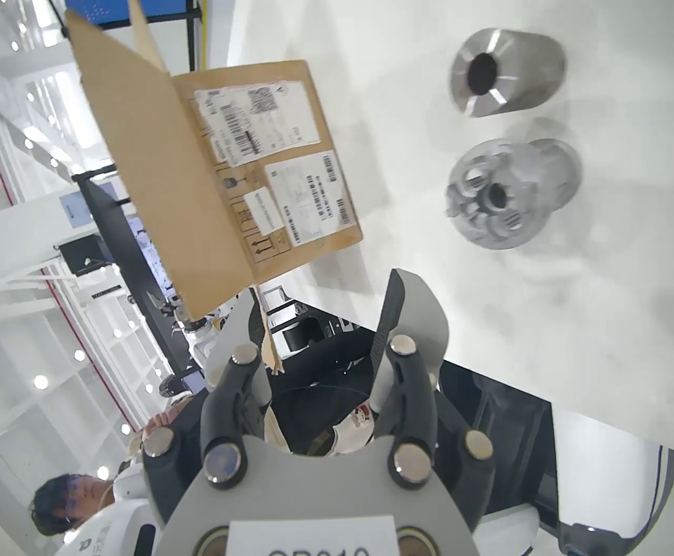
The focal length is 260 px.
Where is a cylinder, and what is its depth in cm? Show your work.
Location: (504, 71)
Edge pixels: (500, 28), (514, 111)
Size in the image = √((514 − 500)² + (111 − 28)²) = 84 px
True size ≈ 3.8 cm
Depth = focal length × true size ÷ size in the image = 260 × 3.8 ÷ 84 = 11.8 cm
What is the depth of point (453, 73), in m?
0.127
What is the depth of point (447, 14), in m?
0.152
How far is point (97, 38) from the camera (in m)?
0.161
